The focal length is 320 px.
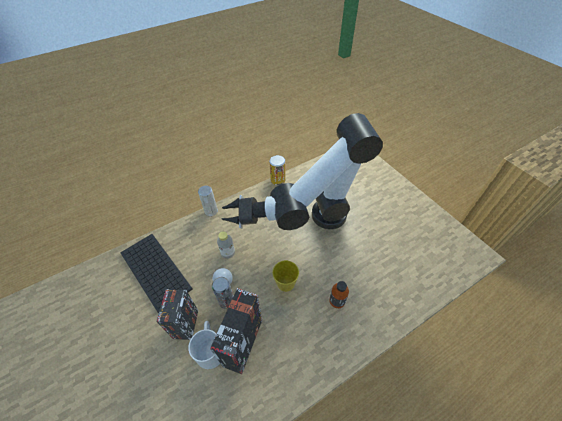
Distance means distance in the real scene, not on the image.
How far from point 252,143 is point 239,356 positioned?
2294 millimetres

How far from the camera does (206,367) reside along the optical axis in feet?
2.98

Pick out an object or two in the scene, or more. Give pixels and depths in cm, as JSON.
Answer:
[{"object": "mug", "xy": [203, 348], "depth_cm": 95.9}, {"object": "can", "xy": [208, 201], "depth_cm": 120.3}, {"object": "cup", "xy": [285, 275], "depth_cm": 110.5}, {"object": "box", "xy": [237, 331], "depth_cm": 79.7}]

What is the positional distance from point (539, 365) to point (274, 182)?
1.74 meters

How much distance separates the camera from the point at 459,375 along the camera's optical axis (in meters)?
1.67

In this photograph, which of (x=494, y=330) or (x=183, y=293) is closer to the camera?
(x=183, y=293)

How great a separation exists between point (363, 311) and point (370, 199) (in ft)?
1.61

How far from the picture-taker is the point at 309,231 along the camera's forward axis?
4.024ft

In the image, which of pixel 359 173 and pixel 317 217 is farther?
pixel 359 173

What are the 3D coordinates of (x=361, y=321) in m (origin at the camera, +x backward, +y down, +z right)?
(-1.004, 0.355, 0.256)

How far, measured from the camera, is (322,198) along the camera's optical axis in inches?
45.89

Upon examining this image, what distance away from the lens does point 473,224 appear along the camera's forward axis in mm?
1937

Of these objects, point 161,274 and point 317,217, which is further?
point 317,217

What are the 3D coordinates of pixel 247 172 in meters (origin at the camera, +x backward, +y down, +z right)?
(-2.659, -0.323, -0.282)

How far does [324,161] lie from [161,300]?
2.302 feet

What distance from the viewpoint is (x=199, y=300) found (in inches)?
41.68

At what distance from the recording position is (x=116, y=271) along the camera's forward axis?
1.13 meters

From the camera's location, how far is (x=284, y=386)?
2.936 ft
